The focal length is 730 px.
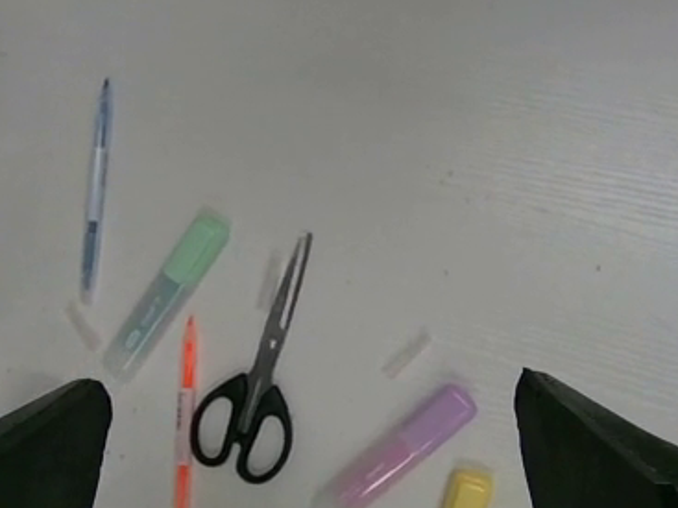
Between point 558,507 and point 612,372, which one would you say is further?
point 612,372

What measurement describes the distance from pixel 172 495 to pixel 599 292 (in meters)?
0.29

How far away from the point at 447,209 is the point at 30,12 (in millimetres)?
311

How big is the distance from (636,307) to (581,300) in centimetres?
3.1

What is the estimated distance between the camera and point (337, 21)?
459 millimetres

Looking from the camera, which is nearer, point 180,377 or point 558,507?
point 558,507

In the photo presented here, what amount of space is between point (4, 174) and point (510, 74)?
33.6cm

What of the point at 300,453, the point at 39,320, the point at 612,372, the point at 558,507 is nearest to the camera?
the point at 558,507

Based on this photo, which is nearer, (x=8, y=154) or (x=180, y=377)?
(x=180, y=377)

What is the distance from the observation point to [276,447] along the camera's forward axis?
0.45 m

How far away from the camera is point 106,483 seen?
1.526ft

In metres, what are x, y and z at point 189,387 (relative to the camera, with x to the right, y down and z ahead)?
(-0.095, 0.084, 0.456)

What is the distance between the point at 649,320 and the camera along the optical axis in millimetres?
413

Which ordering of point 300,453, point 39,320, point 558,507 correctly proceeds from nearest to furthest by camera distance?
point 558,507 < point 300,453 < point 39,320

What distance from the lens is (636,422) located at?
1.343 ft

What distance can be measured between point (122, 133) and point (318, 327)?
18.1cm

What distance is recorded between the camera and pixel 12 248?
19.23 inches

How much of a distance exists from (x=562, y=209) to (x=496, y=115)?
0.07 metres

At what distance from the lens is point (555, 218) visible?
0.43 meters

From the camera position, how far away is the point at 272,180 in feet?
1.51

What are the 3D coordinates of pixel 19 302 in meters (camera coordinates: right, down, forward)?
(-0.214, 0.032, 0.485)

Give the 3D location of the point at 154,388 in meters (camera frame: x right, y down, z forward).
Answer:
(-0.119, 0.087, 0.463)

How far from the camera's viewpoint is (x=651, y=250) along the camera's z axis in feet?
1.36
